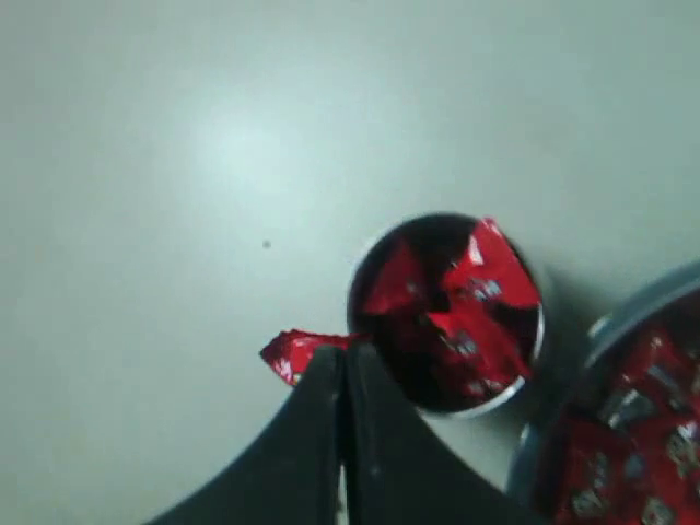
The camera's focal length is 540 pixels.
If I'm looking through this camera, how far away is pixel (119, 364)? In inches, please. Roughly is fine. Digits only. 13
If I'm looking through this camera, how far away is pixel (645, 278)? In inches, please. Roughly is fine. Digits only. 9
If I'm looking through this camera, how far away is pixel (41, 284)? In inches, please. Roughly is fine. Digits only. 14
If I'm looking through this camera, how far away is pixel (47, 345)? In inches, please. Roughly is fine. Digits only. 14
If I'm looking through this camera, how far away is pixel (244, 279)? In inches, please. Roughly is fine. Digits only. 12
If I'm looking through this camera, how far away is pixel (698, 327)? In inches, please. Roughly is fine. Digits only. 8
